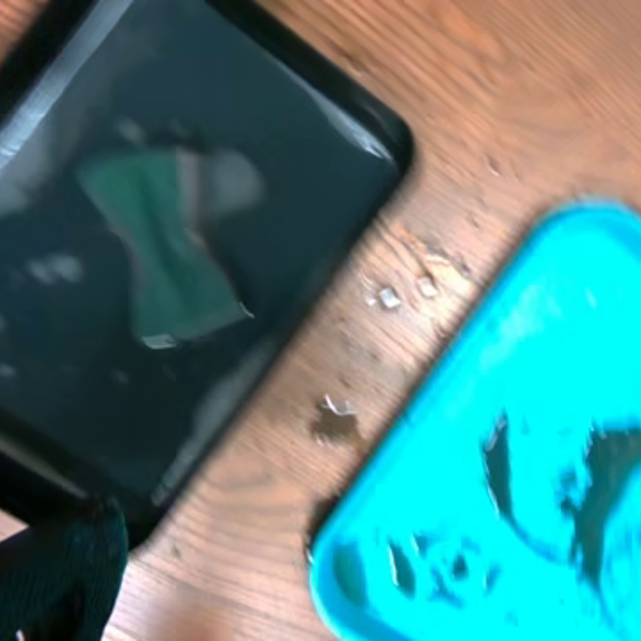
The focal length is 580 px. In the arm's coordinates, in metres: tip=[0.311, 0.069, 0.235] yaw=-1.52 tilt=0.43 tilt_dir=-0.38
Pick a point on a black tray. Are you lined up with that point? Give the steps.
Black tray: pixel (2, 380)
Going straight down, the gripper lands at: (323, 353)
Error right in the picture ≈ -0.167 m
Error up in the picture ≈ -0.013 m
Picture right, in the arm's axes = (cos(yaw), sin(yaw)) = (cos(-1.52), sin(-1.52)) = (0.051, -0.999)
Picture up, in the arm's axes = (-sin(yaw), cos(yaw)) = (0.999, 0.051)
Move = error right * picture right + error up * picture up = -0.167 * (0.051, -0.999) + (-0.013) * (0.999, 0.051) = (-0.022, 0.166) m
Target = tip + move = (0.311, 0.069) + (-0.022, 0.166) = (0.289, 0.235) m
Length of the move = sqrt((-0.022)^2 + 0.166^2) = 0.167 m
Lined up (within 0.02 m)? 0.167 >= 0.02, so no
